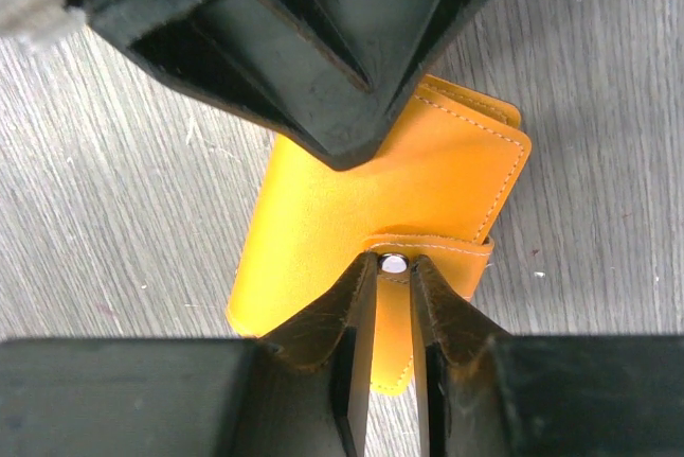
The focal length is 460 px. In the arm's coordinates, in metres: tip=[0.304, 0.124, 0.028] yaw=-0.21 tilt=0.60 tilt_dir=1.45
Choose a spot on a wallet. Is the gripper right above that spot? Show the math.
Wallet: at (413, 205)
Going straight down, the gripper lands at: (390, 263)
Gap right in the picture ≈ 0.007 m
Gap up in the picture ≈ 0.020 m
Picture right, in the arm's axes = (cos(yaw), sin(yaw)) = (cos(-0.21), sin(-0.21)) = (0.978, -0.208)
Picture up, in the arm's axes = (-sin(yaw), cos(yaw)) = (0.208, 0.978)
Move = gap right · picture right + gap up · picture up = 0.007 · (0.978, -0.208) + 0.020 · (0.208, 0.978) = (0.011, 0.018) m
Target = tip + move = (0.304, 0.124) + (0.011, 0.018) = (0.315, 0.142) m
Length of the move = √(0.011² + 0.018²) = 0.021 m
Lined up (within 0.02 m)? 0.021 ≥ 0.02, so no
